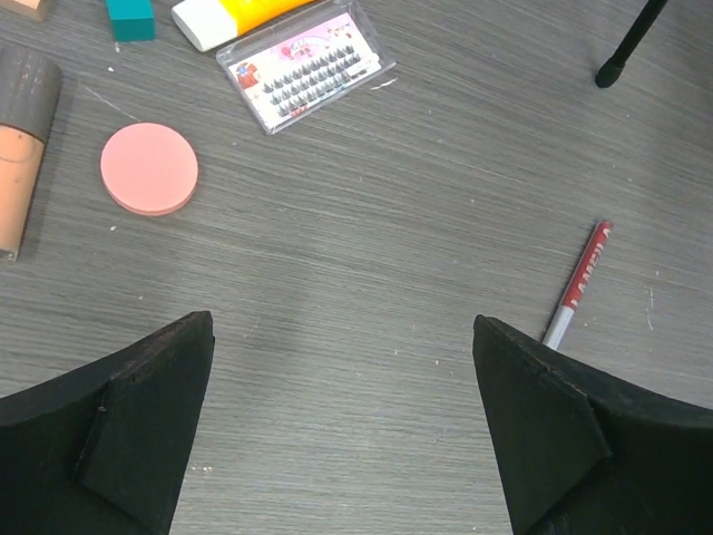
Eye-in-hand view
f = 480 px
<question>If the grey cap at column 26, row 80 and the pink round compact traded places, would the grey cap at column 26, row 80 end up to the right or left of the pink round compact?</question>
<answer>Right.</answer>
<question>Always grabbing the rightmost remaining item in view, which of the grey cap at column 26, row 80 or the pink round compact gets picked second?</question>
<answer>The grey cap.</answer>
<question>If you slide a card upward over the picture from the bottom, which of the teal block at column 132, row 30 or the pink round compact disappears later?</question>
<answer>The teal block.</answer>
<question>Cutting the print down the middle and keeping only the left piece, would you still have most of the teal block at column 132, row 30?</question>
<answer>Yes.</answer>
